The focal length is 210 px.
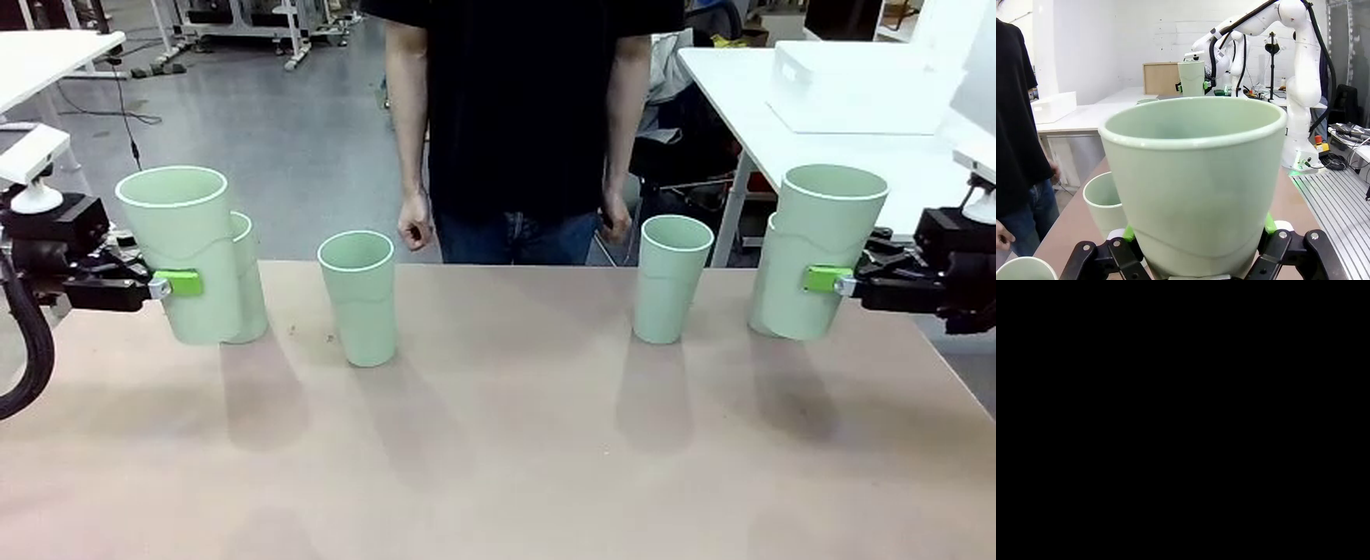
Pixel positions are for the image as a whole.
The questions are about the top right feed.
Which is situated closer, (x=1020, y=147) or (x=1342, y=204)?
(x=1020, y=147)

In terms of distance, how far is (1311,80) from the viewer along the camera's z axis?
2.204 feet

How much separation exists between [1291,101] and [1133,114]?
0.858 meters

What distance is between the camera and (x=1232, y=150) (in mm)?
60

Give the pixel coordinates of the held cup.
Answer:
(1191, 175)

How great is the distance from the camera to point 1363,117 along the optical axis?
2.464 meters

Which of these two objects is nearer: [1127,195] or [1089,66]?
[1127,195]

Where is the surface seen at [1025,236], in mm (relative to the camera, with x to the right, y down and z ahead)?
(-539, 317, 529)

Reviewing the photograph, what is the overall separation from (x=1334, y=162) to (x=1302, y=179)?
27.3 cm

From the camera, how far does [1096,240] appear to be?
0.372 metres

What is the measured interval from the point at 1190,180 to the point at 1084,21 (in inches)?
99.77

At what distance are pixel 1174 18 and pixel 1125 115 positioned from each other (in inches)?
141.49

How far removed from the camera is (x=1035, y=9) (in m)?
1.291

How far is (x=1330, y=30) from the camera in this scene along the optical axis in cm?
306.9

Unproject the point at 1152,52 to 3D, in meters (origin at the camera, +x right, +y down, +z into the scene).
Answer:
(-0.518, -1.505, 3.262)

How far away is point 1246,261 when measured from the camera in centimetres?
9.3

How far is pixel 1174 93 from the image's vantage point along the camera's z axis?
90.61 inches

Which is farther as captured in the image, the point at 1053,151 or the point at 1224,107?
the point at 1053,151
